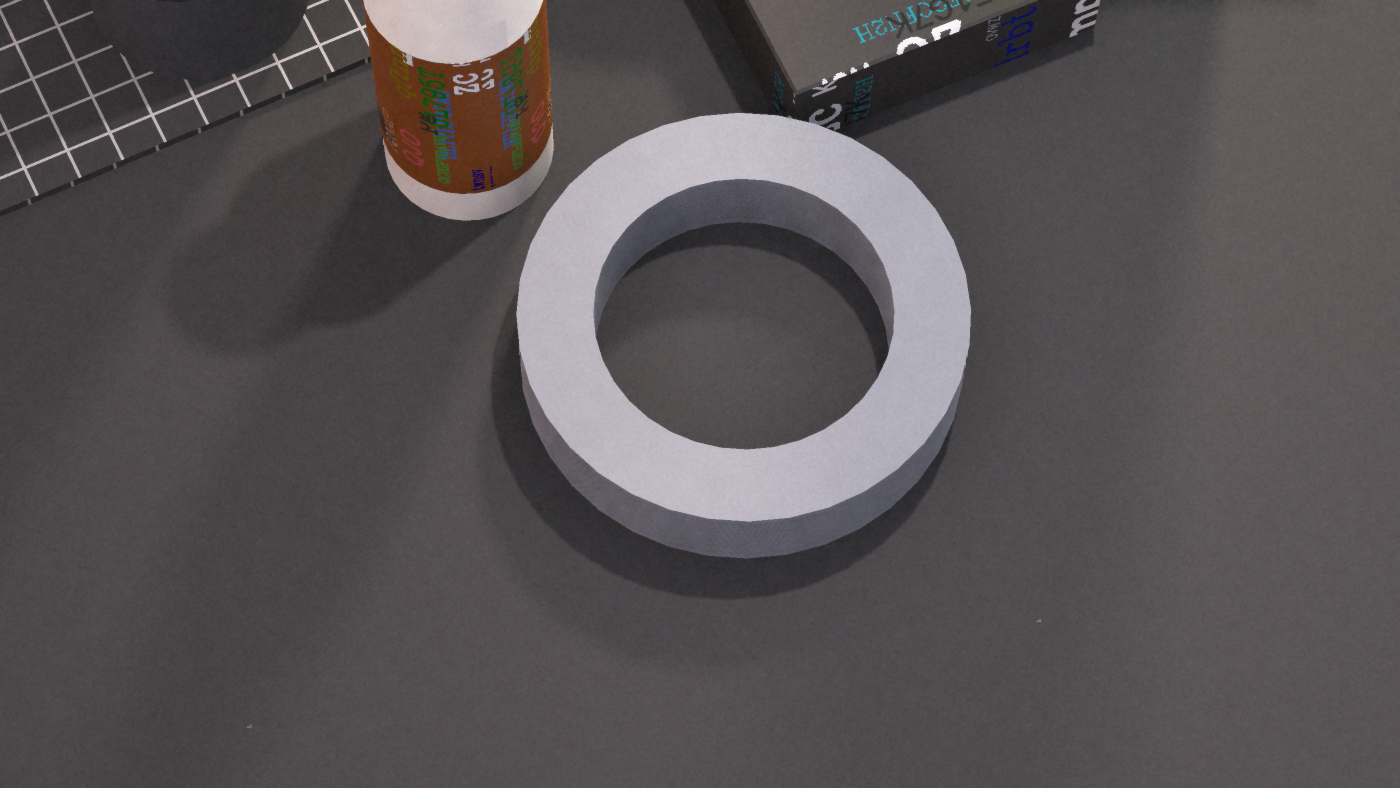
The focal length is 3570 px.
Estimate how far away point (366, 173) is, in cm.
94.2
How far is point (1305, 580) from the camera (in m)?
0.896
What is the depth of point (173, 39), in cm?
93.1
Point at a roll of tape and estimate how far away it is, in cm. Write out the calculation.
Pixel: (780, 192)
Edge pixels: (520, 354), (970, 315)
Size in pixels = sqrt((970 - 520)^2 + (354 - 315)^2) = 452 px
True size ≈ 11.4 cm
Depth = focal length * true size / size in pixels = 3570 * 11.4 / 452 = 90.0 cm
